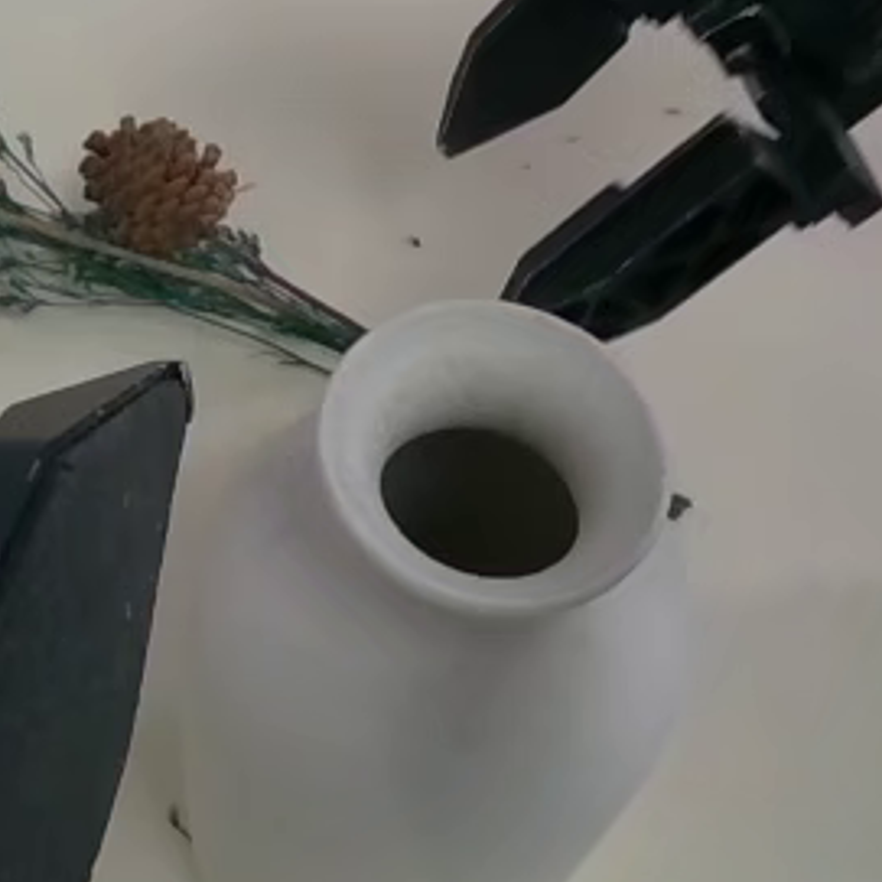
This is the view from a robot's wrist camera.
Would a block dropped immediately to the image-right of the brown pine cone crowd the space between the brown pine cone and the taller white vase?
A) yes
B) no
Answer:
A) yes
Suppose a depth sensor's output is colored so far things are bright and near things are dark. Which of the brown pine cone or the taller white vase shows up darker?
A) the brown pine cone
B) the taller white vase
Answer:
B) the taller white vase
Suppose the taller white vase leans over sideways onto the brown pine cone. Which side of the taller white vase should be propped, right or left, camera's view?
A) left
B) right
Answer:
A) left
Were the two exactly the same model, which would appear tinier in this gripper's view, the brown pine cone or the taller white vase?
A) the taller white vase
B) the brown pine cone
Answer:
B) the brown pine cone
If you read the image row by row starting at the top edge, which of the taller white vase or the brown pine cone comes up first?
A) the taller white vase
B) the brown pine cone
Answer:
B) the brown pine cone
